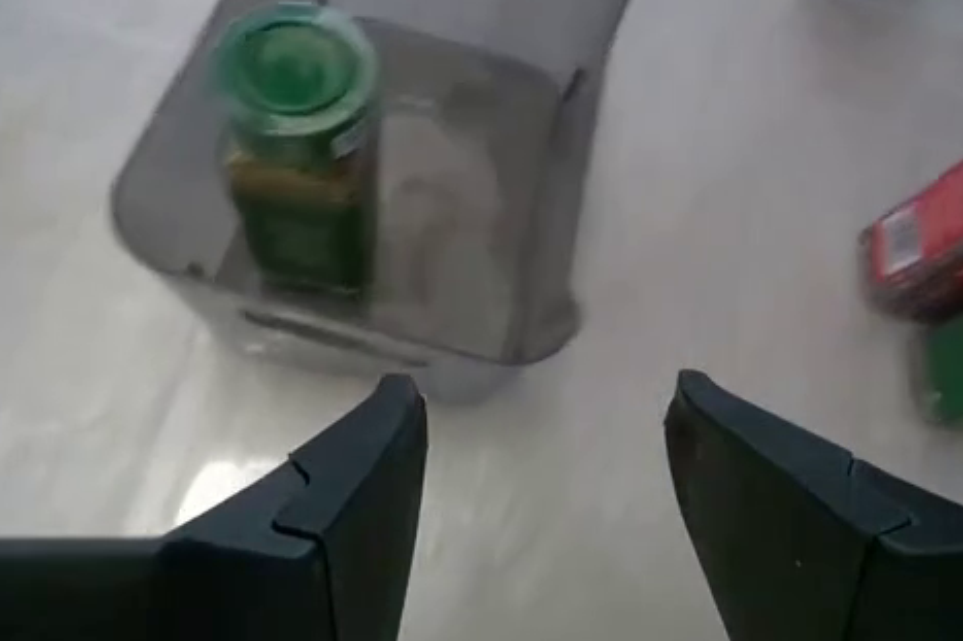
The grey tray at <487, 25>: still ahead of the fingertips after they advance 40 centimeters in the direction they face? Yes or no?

no

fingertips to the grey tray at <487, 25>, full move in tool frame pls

It's 0.8 centimeters left, 6.7 centimeters up and 24.7 centimeters forward in the gripper's frame.

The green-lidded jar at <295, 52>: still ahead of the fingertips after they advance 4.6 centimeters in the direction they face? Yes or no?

yes

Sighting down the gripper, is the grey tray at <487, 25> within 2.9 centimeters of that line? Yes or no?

no

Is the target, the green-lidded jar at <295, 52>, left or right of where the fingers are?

Left, as far as I can tell.

